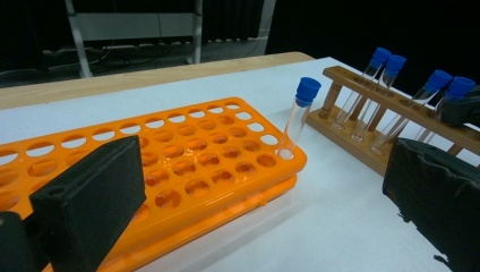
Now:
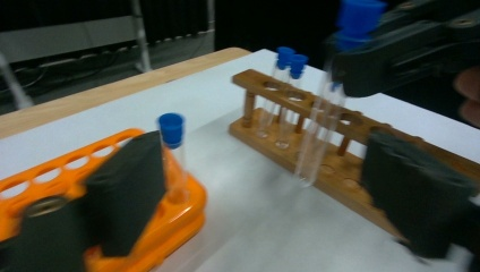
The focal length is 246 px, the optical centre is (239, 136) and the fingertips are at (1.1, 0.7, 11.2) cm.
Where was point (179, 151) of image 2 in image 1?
[305, 110]
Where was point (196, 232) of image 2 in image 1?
[286, 191]
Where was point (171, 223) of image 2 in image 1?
[278, 173]
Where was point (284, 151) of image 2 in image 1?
[359, 143]
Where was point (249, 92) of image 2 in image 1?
[336, 85]
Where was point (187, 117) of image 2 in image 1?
[266, 101]
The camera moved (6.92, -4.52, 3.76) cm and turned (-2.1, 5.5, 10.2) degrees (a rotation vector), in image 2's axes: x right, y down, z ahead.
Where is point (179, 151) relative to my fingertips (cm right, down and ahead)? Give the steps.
Match in image 1: (305, 110)
Lens distortion: small
With the camera's turn undone = (305, 110) rotated by (2.1, -5.5, -10.2) degrees = (274, 92)
Parallax in x = 274 - 179 = 95 px
Pixels from centre = 274 - 239 = 35 px
Depth = (focal length * move right - pixels from centre * move ahead) / parallax = (246 * 6.92 - 35 * 3.76) / 95 = (1702.32 - 131.6) / 95 = 1570.72 / 95 = 16.5 cm
Right of the camera = (x - centre x) * depth / focal length = (179 - 239) * 16.5 / 246 = -4.0 cm
Down from the camera = (y - centre y) * depth / focal length = (151 - 136) * 16.5 / 246 = 1.0 cm
Offset = (right, down, depth) - fingertips = (-4.0, 1.0, 16.5) - (1.1, 0.7, 11.2) = (-5.1, 0.3, 5.3) cm
Would the fingertips close on that exact spot? no
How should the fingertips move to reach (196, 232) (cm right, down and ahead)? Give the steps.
Match in image 1: (286, 191)
Lens distortion: small
With the camera's turn undone = (286, 191) rotated by (2.1, -5.5, -10.2) degrees = (270, 174)
Parallax in x = 270 - 196 = 74 px
Pixels from centre = 270 - 239 = 31 px
Depth = (focal length * move right - pixels from centre * move ahead) / parallax = (246 * 6.92 - 31 * 3.76) / 74 = (1702.32 - 116.56) / 74 = 1585.76 / 74 = 21.4 cm
Right of the camera ≈ -3.7 cm
Down from the camera ≈ 8.5 cm
Offset = (right, down, depth) - fingertips = (-3.7, 8.5, 21.4) - (1.1, 0.7, 11.2) = (-4.8, 7.8, 10.2) cm
Would the fingertips close on that exact spot? no
